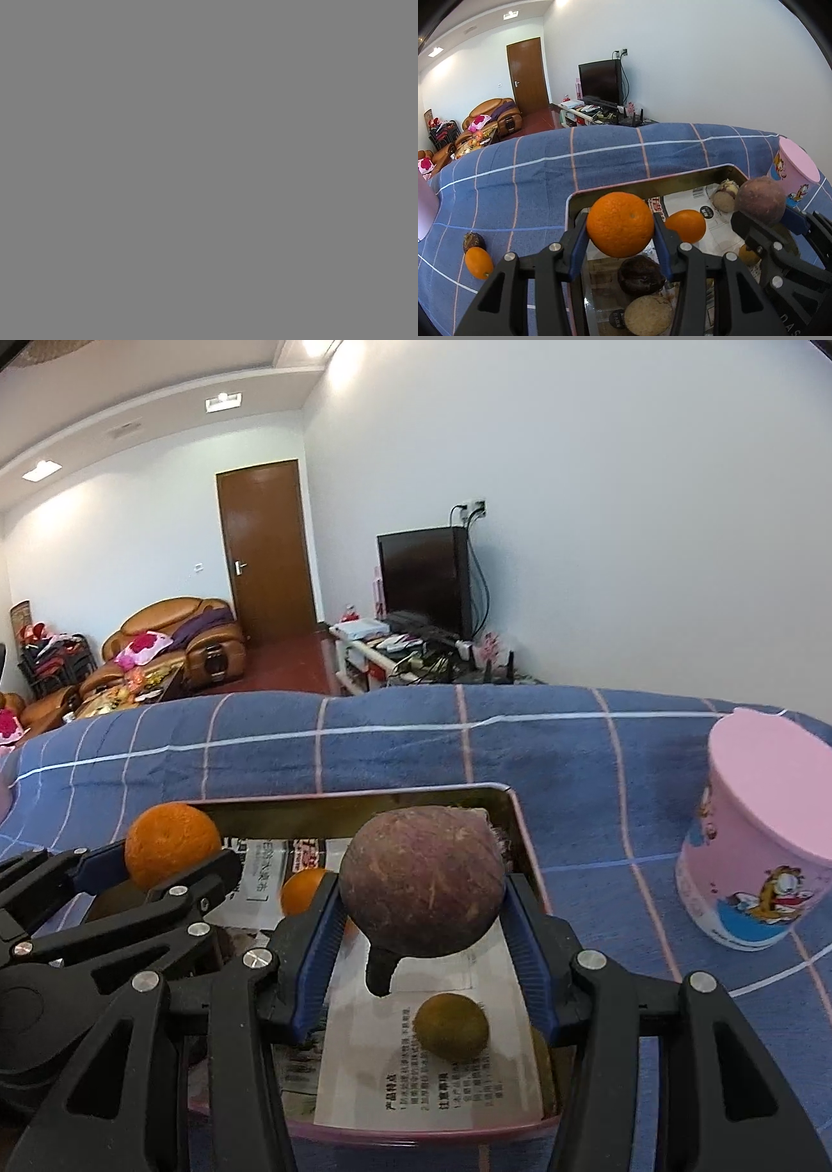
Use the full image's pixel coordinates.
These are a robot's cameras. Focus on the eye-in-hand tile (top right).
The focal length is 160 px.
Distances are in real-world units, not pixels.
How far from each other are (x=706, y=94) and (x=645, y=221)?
1.06 meters

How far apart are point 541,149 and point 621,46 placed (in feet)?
4.99

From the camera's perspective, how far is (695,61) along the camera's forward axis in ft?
2.43

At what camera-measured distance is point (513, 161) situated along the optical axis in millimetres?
189

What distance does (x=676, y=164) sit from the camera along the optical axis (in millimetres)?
195

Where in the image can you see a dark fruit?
(474, 240)

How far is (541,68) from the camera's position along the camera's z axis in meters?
2.91

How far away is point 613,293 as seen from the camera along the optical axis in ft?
0.36

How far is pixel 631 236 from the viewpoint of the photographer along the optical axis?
8.8 centimetres

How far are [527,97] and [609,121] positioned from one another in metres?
3.28

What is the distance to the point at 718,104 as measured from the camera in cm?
77.4

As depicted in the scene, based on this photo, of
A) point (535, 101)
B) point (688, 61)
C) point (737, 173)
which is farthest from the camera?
point (535, 101)

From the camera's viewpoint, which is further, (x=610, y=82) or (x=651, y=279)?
(x=610, y=82)

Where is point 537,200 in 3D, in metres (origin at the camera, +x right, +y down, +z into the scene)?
(-0.107, 0.031, 0.182)

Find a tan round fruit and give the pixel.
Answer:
[650,314]

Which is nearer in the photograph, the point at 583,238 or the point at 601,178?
the point at 583,238

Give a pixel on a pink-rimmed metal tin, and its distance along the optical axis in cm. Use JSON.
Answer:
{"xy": [651, 181], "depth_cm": 15.8}

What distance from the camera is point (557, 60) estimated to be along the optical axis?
7.583 feet

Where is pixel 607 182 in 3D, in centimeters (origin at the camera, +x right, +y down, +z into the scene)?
(-1.5, 0.7, 19.1)

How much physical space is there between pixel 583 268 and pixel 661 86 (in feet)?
4.18
